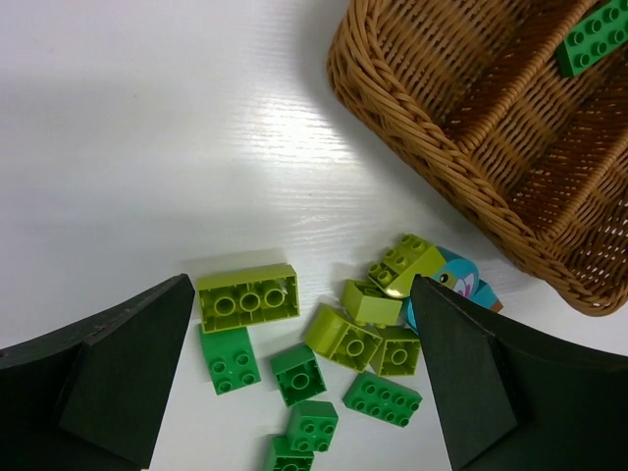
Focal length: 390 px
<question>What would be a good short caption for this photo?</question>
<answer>Toy bricks beside a wicker basket</answer>
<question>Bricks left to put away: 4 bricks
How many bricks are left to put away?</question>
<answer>4 bricks</answer>
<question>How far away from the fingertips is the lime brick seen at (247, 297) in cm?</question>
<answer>12</answer>
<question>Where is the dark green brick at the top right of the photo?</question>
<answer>It is inside the wicker basket.</answer>
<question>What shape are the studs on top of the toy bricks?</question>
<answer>The studs are round, like short cylinders.</answer>
